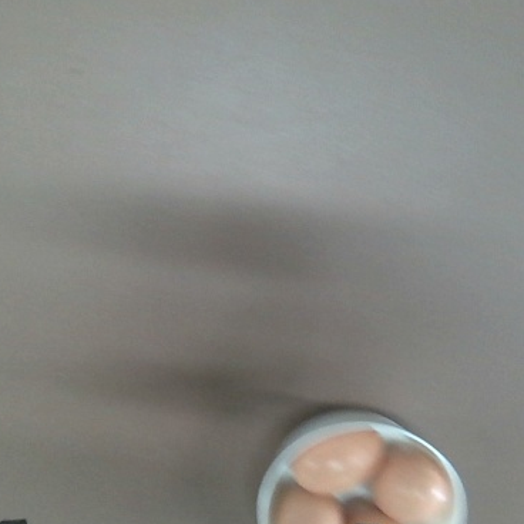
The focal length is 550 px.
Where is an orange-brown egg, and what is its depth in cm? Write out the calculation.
Location: (410, 490)
Edge pixels: (382, 471), (449, 508)
Span in pixels = sqrt((449 - 382)^2 + (508 - 471)^2) = 77 px
True span: about 4.7 cm
Depth = focal length * true span / span in pixels = 550 * 4.7 / 77 = 33.6 cm
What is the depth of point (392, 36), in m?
0.30
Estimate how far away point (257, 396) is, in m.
0.36
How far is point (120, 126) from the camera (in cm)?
31.7
